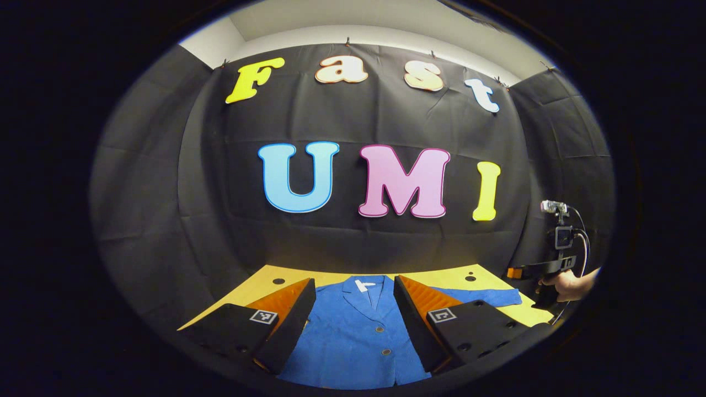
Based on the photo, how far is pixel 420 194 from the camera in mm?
613

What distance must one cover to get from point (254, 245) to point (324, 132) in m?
0.637

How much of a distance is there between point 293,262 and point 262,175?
17.54 inches

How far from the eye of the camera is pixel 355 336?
0.311 meters

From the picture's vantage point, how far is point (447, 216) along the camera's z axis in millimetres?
626

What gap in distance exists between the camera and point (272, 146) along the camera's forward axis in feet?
2.000

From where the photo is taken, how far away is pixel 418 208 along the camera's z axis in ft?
2.039

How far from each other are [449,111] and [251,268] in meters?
1.229

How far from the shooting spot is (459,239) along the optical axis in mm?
641

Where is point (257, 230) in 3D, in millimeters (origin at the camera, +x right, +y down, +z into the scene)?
(-424, 138, 694)

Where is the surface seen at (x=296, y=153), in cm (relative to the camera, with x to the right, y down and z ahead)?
(-21.1, -21.1, 61.4)

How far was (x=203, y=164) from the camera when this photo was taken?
1.972ft

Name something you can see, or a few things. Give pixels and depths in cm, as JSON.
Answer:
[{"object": "jacket", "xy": [353, 336], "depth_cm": 31.1}]

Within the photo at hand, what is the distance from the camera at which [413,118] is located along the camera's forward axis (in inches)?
22.00

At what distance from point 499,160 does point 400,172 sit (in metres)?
0.489
